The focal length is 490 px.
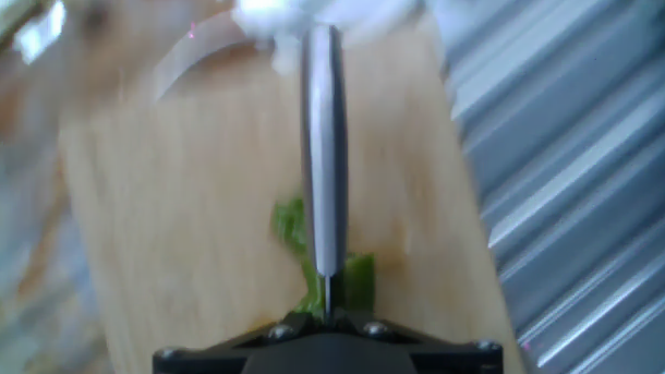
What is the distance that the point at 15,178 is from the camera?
1.027ft

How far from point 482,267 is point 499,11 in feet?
0.547

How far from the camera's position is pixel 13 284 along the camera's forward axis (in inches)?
12.27

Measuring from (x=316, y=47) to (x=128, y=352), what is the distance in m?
0.235

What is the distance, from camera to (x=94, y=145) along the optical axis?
0.299m

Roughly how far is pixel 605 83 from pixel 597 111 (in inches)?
0.77

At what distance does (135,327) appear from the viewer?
29.6 cm

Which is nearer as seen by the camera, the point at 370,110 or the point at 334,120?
the point at 334,120

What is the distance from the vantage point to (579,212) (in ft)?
1.047

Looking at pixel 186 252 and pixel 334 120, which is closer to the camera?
pixel 334 120

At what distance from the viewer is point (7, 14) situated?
31.4cm

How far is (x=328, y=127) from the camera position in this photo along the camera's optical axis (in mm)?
143

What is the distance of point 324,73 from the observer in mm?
143

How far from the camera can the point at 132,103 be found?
1.033ft

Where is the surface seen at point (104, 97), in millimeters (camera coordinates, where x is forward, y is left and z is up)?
(315, 145, 57)

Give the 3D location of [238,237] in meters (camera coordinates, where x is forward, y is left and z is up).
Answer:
(0.297, 0.057, -0.030)

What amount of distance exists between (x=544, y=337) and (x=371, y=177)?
15.3 cm

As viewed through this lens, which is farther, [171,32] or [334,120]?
[171,32]

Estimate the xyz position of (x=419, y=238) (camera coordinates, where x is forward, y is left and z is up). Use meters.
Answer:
(0.298, -0.053, -0.031)

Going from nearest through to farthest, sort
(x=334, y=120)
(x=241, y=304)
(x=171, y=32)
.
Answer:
(x=334, y=120) → (x=241, y=304) → (x=171, y=32)

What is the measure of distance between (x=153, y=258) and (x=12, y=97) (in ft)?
0.455

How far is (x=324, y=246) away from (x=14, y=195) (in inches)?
10.02

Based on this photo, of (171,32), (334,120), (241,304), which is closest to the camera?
(334,120)
